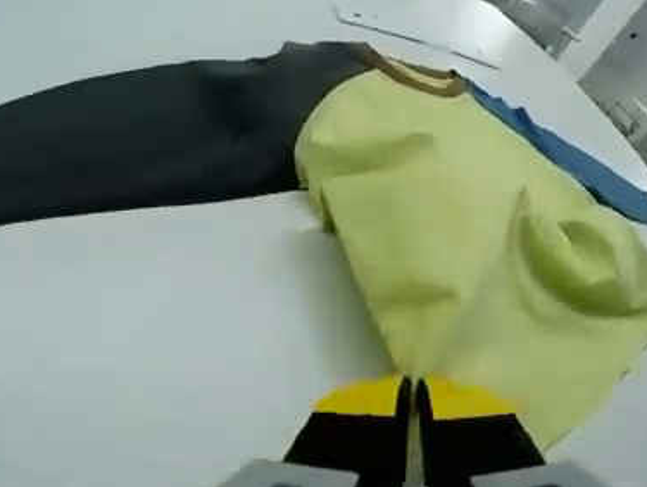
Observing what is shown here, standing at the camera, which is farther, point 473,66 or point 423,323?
point 473,66

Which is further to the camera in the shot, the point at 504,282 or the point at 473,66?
the point at 473,66

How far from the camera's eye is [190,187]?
0.187 meters

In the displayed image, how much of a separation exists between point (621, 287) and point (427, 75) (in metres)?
0.288

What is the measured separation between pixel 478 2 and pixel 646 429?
44.73 inches

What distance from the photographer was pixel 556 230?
203 millimetres

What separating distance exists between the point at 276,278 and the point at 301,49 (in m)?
0.219

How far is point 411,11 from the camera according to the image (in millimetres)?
505

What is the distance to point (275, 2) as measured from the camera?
36.0 centimetres

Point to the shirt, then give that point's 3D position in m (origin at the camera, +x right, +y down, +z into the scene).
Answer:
(478, 234), at (0.077, -0.004, 0.170)

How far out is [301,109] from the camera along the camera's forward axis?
0.246 metres

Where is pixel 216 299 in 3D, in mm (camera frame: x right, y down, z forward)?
(-49, 25, 158)

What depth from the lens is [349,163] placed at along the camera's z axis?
214 mm

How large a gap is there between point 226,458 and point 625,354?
0.864 feet

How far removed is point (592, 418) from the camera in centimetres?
16.7

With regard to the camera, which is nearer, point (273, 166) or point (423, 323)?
point (423, 323)

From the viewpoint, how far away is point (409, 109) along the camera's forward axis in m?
0.292

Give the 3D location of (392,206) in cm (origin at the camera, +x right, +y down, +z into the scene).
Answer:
(3.2, -1.7, 16.6)
